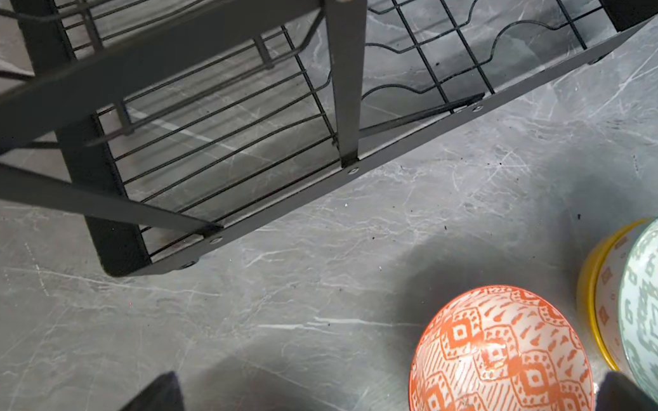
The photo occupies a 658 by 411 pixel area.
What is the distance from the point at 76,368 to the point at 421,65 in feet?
1.08

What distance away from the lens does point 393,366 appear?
0.33 m

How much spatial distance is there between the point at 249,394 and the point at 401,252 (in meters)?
0.14

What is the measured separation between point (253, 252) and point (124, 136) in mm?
132

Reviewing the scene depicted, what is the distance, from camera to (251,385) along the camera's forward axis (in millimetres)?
332

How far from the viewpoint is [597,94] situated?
33.0cm

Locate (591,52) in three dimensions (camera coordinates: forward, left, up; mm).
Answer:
(277, -192, 104)

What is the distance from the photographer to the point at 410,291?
0.33 metres

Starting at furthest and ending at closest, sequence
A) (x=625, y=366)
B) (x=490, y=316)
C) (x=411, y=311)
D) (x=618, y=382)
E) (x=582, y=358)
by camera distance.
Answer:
(x=411, y=311)
(x=490, y=316)
(x=582, y=358)
(x=625, y=366)
(x=618, y=382)

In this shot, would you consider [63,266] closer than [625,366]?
No

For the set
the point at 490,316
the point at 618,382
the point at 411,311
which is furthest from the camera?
the point at 411,311

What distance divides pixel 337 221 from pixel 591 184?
21.1cm

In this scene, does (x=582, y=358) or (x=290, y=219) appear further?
(x=290, y=219)

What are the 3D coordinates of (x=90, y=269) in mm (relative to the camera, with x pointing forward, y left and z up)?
(349, 170, -41)

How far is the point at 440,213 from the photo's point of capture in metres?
0.33

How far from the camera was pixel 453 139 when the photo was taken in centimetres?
33.6

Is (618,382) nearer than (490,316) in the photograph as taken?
Yes

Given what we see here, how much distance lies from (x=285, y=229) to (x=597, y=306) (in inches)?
8.77

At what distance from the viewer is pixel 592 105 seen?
1.081 ft

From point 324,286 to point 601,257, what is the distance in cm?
19.5

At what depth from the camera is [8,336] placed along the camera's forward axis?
1.143ft

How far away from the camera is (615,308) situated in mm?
229

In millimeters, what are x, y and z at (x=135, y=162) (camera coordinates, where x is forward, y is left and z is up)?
(353, 145, 33)
